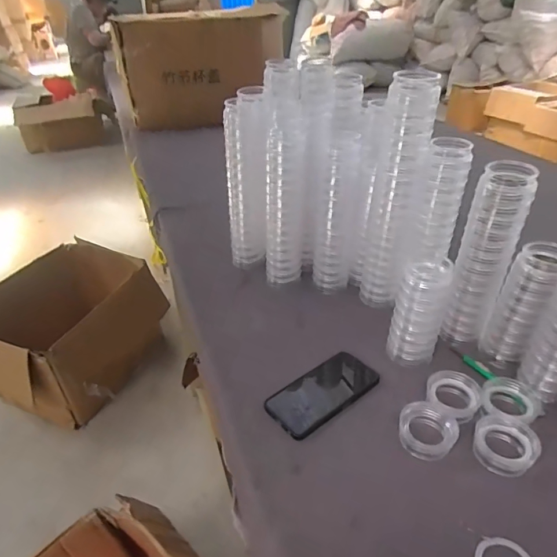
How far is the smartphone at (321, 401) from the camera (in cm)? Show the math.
Opposite edges: (278, 423), (363, 362)
True span parallel to the image plane ≈ 14.8 cm
Span in pixels = sqrt((363 - 278)^2 + (423 - 362)^2) = 105 px
Focal length ≈ 420 px
Depth = focal length * true span / span in pixels = 420 * 14.8 / 105 = 59.2 cm
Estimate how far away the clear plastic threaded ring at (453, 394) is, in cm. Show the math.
Opposite edges: (428, 377), (478, 410)
True span parallel to the image plane ≈ 8.1 cm
Span in pixels = sqrt((478 - 428)^2 + (410 - 377)^2) = 60 px
Depth = focal length * true span / span in pixels = 420 * 8.1 / 60 = 56.7 cm
